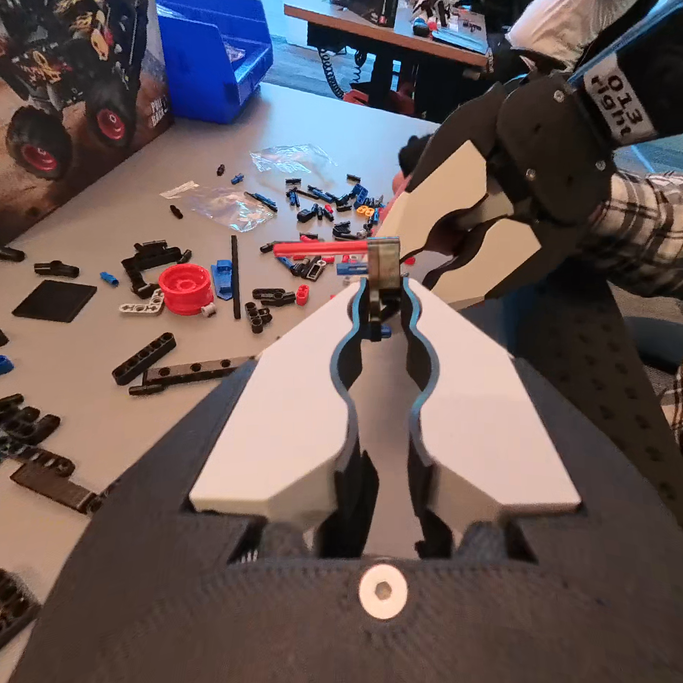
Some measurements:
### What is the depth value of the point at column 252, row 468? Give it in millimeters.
72 millimeters

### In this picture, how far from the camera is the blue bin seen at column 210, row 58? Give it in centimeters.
42.2 centimeters

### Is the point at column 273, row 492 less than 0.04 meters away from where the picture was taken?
No

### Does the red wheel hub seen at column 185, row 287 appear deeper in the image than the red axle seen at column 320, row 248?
Yes

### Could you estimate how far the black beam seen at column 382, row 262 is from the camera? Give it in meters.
0.138 meters

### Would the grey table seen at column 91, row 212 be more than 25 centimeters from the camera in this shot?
Yes

